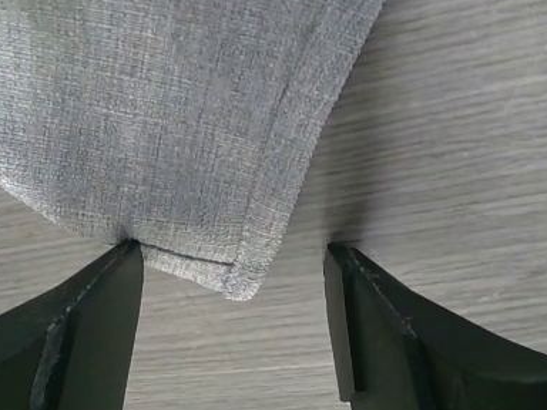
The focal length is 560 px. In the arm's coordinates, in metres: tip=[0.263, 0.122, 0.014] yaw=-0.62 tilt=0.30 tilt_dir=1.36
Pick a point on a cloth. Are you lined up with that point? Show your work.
Cloth: at (130, 29)
Going straight down, the gripper lands at: (235, 251)
Offset right in the image ≈ -0.023 m
Offset up in the image ≈ 0.060 m
Image right, in the arm's axes = (cos(yaw), sin(yaw)) = (cos(-0.62), sin(-0.62)) = (0.814, -0.581)
Image up, in the arm's axes = (-sin(yaw), cos(yaw)) = (0.581, 0.814)
Move = offset right * image right + offset up * image up = -0.023 * (0.814, -0.581) + 0.060 * (0.581, 0.814) = (0.016, 0.062) m
New position = tip + move = (0.263, 0.122) + (0.016, 0.062) = (0.279, 0.184) m
Distance to move = sqrt(0.016^2 + 0.062^2) = 0.064 m
Lined up (within 0.02 m)? 0.064 >= 0.02, so no
